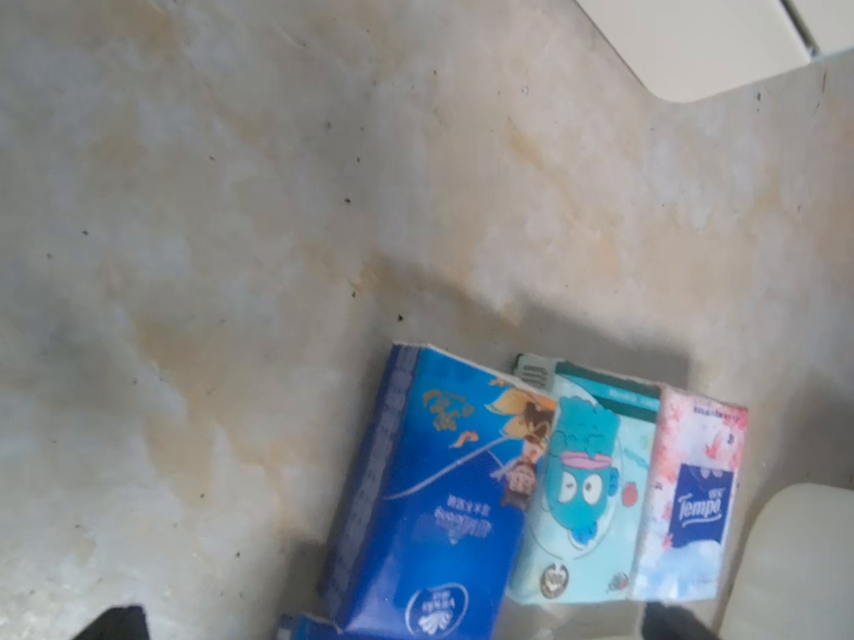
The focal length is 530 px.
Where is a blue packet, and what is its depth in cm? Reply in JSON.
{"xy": [457, 434], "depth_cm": 14.6}
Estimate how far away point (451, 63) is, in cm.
17.2
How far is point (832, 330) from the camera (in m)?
0.298
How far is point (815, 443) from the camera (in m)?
0.297
